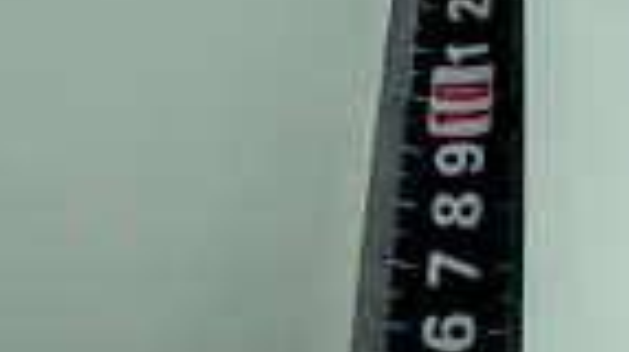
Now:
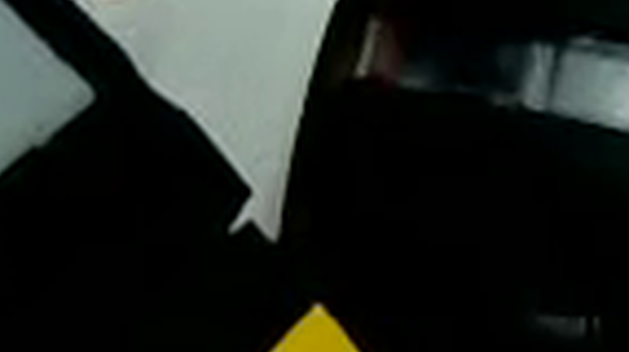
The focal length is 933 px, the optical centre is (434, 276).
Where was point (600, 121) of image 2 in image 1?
out of view
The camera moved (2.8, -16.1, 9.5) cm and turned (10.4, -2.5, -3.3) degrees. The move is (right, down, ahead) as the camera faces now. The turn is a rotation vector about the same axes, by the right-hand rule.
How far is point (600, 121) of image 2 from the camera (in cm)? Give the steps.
In image 1: out of view, so can't triangulate
Estimated depth ≈ 8.1 cm
